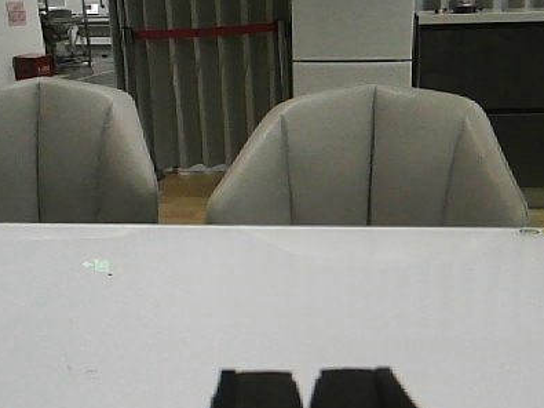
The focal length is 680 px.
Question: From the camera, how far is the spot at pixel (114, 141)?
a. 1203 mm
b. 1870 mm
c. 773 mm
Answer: a

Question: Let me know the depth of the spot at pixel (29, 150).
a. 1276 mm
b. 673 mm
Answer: a

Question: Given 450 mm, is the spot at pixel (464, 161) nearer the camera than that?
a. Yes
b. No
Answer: b

